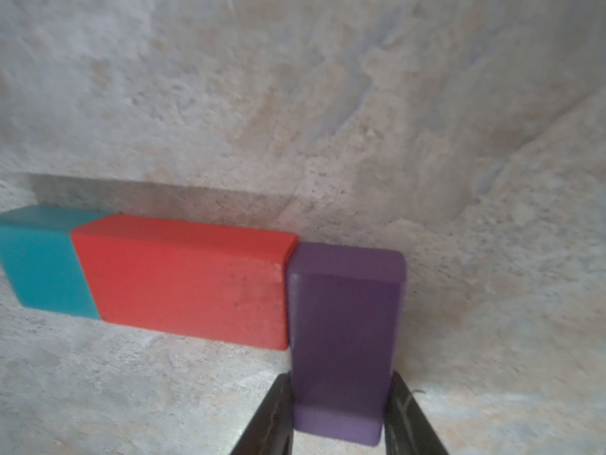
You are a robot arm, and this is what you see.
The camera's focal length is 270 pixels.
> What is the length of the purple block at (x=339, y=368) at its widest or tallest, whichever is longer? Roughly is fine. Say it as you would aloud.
six centimetres
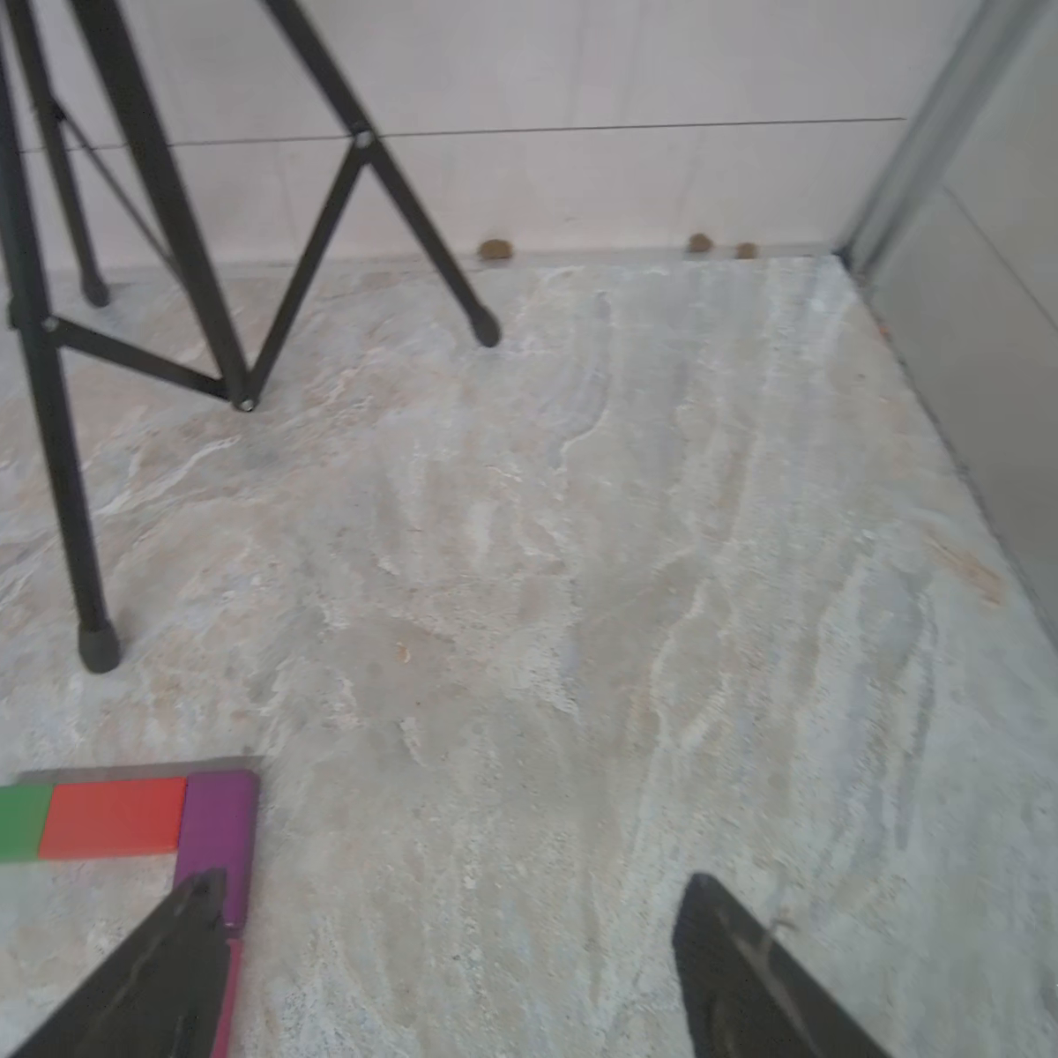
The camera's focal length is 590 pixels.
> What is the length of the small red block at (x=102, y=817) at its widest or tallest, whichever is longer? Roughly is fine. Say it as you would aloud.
six centimetres
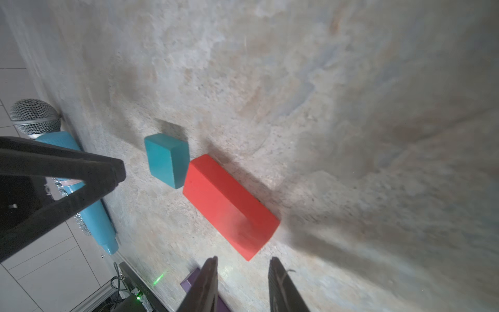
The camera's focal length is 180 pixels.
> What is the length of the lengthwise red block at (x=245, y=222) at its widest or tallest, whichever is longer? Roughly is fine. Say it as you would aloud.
six centimetres
